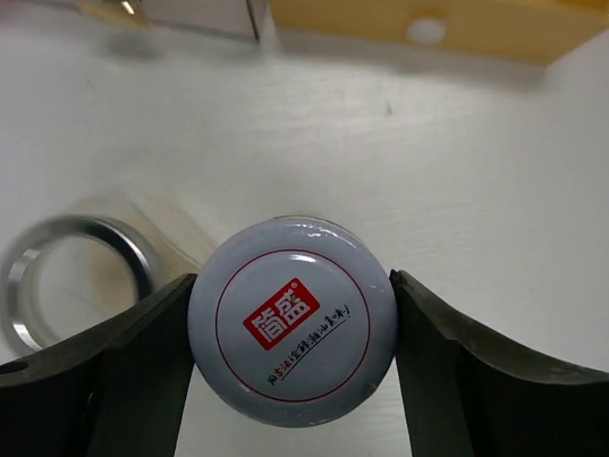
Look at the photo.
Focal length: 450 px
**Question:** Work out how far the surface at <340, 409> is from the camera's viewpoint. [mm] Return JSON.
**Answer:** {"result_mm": 126}

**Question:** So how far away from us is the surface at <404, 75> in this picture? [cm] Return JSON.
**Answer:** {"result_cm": 29}

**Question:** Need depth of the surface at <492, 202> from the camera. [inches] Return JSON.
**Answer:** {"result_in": 11}

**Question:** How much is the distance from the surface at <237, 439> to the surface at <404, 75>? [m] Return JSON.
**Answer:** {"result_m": 0.26}

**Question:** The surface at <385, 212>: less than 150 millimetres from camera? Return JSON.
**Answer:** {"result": false}

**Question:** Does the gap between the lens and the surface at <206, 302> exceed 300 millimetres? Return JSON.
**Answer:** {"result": false}

